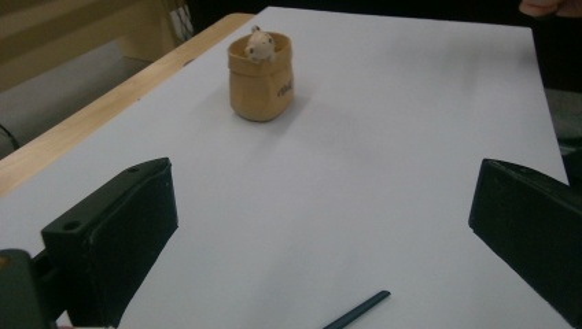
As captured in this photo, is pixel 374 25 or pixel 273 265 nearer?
pixel 273 265

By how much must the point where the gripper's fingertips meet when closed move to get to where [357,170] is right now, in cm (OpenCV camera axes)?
(5.7, 0.4, 18.6)

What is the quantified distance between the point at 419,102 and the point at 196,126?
0.278 m

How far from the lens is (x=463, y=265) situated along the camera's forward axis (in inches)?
8.76

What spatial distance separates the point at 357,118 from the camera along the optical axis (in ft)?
1.172

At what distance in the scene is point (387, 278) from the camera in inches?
8.61

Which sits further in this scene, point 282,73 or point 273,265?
point 282,73

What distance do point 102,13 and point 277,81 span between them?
162.1cm

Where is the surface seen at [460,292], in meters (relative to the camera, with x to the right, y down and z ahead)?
(0.120, 0.091, 0.209)

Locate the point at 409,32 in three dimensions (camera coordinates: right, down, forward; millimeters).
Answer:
(210, -234, 523)

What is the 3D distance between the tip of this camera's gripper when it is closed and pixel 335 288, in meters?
0.139

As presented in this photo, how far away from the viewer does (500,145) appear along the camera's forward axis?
0.309 metres

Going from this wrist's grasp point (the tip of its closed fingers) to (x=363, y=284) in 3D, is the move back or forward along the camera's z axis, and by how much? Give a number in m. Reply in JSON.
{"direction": "forward", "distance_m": 0.105}

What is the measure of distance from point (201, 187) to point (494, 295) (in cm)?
25.7

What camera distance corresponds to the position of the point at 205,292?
8.66 inches

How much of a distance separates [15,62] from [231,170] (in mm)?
1464

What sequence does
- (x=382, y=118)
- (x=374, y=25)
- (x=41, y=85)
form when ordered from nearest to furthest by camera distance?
(x=382, y=118) → (x=374, y=25) → (x=41, y=85)

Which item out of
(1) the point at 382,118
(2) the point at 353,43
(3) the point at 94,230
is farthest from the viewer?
(2) the point at 353,43

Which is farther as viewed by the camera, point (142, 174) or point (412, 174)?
point (412, 174)

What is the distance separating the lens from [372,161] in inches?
12.02

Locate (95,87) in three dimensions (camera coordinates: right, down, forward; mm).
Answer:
(-1245, -495, 1882)

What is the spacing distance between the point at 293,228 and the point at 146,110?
0.272 meters

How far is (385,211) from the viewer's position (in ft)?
0.854

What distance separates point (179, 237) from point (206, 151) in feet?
0.357

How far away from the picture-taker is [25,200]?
0.295 meters

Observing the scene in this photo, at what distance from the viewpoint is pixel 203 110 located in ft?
1.274

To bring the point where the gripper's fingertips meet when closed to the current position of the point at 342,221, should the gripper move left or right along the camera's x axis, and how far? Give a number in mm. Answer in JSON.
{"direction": "right", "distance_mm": 34}
